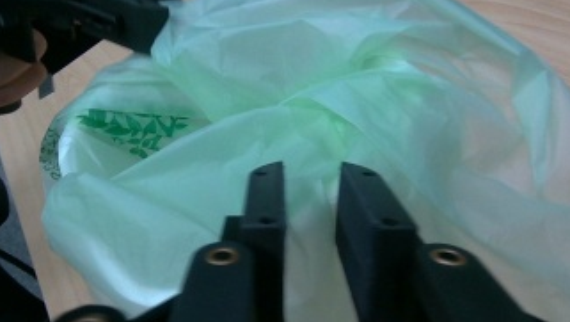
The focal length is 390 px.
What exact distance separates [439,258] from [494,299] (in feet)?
0.042

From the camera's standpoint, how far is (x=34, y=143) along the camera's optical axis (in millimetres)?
442

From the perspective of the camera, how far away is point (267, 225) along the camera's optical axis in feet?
0.253

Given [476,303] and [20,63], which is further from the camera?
[20,63]

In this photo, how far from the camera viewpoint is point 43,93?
498 millimetres

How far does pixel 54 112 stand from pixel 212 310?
49.8cm

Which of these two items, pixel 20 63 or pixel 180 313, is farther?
pixel 20 63

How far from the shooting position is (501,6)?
36.0cm

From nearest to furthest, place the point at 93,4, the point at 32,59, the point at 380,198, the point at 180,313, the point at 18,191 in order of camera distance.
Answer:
the point at 180,313, the point at 380,198, the point at 93,4, the point at 32,59, the point at 18,191

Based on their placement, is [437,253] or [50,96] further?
[50,96]

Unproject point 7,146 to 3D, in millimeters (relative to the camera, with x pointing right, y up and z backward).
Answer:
(-336, 17, -455)

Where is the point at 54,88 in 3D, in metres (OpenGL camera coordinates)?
(-0.302, 0.095, -0.498)

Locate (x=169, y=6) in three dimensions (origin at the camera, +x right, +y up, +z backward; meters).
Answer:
(-0.054, 0.072, -0.181)

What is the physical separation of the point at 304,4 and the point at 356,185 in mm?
120

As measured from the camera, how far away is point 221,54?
0.579 feet

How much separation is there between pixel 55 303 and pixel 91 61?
328 mm

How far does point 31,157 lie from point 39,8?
329mm

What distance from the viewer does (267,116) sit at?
0.157m

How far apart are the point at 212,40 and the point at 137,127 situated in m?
0.053

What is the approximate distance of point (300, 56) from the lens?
17.6 cm

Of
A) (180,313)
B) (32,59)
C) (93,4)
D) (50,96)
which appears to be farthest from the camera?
(50,96)

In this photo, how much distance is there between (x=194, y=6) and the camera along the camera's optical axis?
0.187 metres

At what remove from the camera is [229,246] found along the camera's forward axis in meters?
0.074
